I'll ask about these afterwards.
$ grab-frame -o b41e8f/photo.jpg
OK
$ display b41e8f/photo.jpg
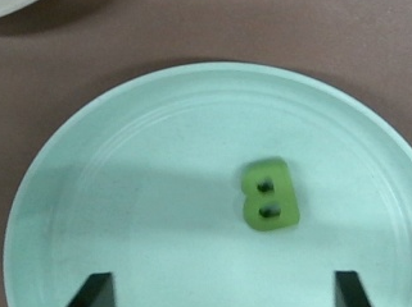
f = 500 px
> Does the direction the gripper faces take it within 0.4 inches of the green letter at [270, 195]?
no
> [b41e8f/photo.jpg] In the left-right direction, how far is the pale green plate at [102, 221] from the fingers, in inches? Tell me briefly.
Roughly 2.4 inches left.
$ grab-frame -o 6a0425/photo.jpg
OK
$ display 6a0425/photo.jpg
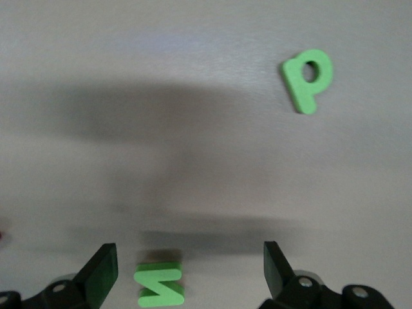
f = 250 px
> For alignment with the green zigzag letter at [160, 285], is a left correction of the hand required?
yes
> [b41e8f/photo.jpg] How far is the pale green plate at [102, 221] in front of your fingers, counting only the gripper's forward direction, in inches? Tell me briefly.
Approximately 2.6 inches.
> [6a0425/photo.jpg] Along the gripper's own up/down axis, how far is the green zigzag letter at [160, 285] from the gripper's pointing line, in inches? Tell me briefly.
Should be 1.0 inches down.
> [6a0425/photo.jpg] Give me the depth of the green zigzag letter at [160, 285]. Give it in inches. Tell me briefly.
I'd say 6.4 inches.
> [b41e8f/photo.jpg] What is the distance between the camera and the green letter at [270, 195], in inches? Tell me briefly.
8.6 inches, roughly.
